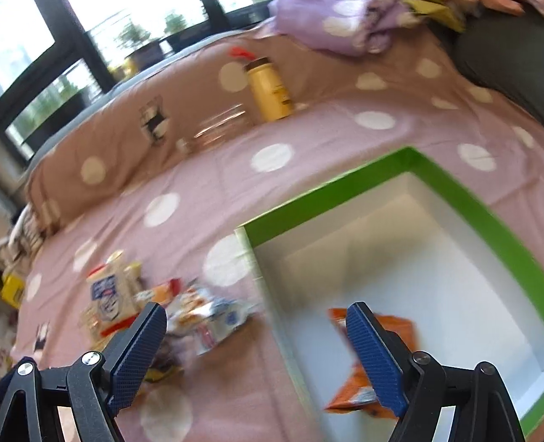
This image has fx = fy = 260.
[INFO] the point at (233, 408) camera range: 185 mm
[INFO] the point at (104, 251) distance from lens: 384 mm
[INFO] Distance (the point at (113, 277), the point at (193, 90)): 416 mm
